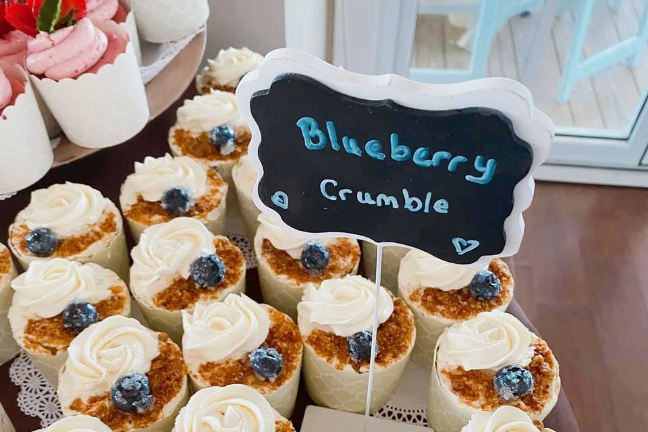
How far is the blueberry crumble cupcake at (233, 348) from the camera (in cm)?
53.1
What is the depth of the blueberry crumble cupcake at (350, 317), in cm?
54.0
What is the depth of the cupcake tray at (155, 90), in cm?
62.1
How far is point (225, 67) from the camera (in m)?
0.69
